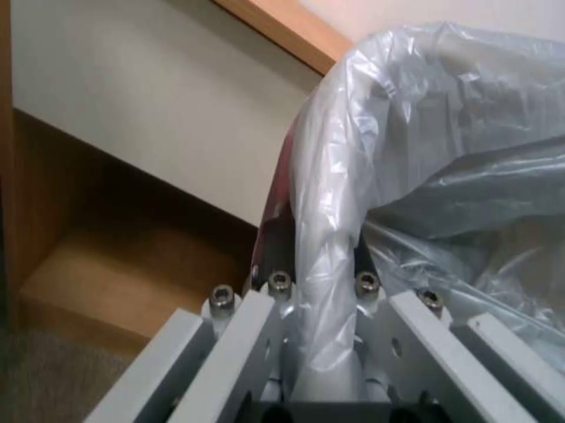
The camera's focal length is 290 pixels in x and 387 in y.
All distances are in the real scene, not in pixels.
The Euclidean distance from the point at <75, 195> to the point at <235, 114> measures 344 millimetres.
The actual distance between the point at <213, 171> and the point at <13, 342> is close to 360 millimetres.
The point at <213, 171> sits 284 millimetres from the camera.
The direct distance between the point at <190, 228> and the point at <23, 194> works out to 296 millimetres.
